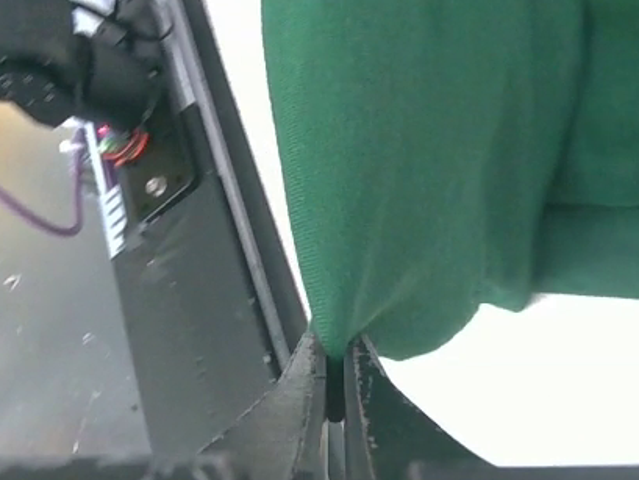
Estimate, in the real 3D scene, the distance from point (x=94, y=235) to point (x=616, y=108). ~0.410 m
What's the 3D distance point (x=228, y=319) to point (x=367, y=152)? ~0.287 m
Point (x=616, y=108) is how far from the camera? ~0.271 m
How far off is point (x=75, y=441) from point (x=619, y=349)? ~0.421 m
For my depth test, please say which of point (x=97, y=408) and point (x=367, y=152) is the farther object. point (x=97, y=408)
In this image, is point (x=94, y=235) over 0.29 m away from the camera? Return a boolean. true
